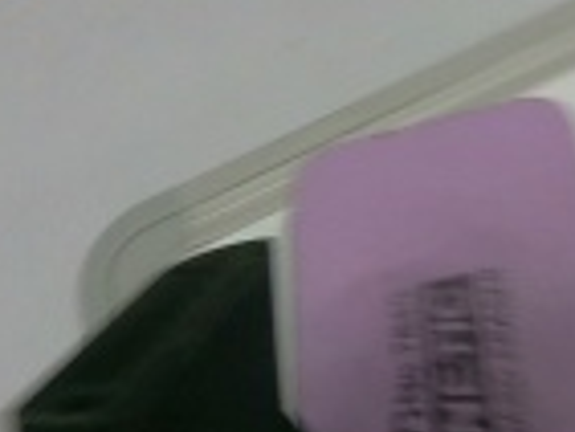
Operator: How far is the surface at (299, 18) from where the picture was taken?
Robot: 23.3 cm
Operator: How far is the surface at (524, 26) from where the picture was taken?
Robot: 18.8 cm
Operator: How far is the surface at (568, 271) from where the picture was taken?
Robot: 12.5 cm
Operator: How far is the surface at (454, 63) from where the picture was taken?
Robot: 19.1 cm
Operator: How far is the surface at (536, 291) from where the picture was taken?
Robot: 12.5 cm
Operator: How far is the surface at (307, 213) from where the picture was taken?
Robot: 14.9 cm
